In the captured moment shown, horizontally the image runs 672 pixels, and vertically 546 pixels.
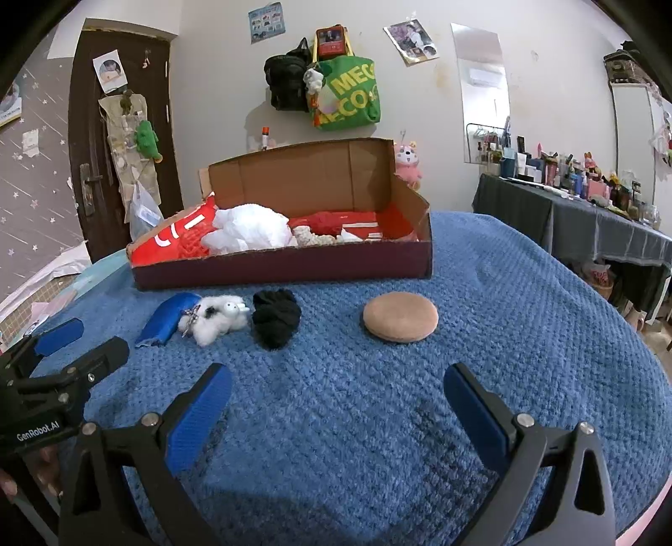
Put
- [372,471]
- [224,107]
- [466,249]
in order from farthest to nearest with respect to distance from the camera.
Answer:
[224,107] → [466,249] → [372,471]

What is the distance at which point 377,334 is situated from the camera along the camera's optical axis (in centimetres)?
16.9

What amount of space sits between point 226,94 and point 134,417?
63.92 inches

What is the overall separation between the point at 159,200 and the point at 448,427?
168.1 cm

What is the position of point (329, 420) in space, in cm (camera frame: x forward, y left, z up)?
(12.0, 0.4, -6.6)

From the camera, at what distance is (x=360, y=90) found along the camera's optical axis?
889 millimetres

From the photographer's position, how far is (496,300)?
7.51 inches

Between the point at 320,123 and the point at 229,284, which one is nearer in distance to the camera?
the point at 229,284

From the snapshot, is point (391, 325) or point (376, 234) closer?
point (391, 325)

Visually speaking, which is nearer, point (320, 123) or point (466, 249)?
point (466, 249)

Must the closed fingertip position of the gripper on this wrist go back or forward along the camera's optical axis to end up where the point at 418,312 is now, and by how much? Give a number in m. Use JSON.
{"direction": "forward", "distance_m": 0.048}

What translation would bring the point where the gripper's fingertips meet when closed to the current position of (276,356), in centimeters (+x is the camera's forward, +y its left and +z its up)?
(3.6, 4.1, -0.7)

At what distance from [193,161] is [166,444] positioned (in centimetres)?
173.9

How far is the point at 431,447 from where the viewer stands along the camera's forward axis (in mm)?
98

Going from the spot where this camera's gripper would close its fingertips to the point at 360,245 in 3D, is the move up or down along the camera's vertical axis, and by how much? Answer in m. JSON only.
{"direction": "up", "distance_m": 0.075}

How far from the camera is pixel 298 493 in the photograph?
84 millimetres

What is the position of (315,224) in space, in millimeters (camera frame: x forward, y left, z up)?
(348, 30, 94)

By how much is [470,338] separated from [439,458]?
0.300 ft

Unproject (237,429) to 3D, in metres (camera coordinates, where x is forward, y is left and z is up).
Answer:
(0.116, 0.053, -0.074)

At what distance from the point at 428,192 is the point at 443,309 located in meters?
1.247

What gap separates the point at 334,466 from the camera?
0.316 ft

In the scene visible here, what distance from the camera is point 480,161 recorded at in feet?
3.598

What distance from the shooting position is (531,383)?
0.372ft

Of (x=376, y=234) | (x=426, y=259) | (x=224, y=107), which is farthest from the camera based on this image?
(x=224, y=107)

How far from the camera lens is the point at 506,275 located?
229 millimetres

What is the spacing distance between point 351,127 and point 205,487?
1.332 meters

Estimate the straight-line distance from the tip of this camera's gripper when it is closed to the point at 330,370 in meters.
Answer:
0.026
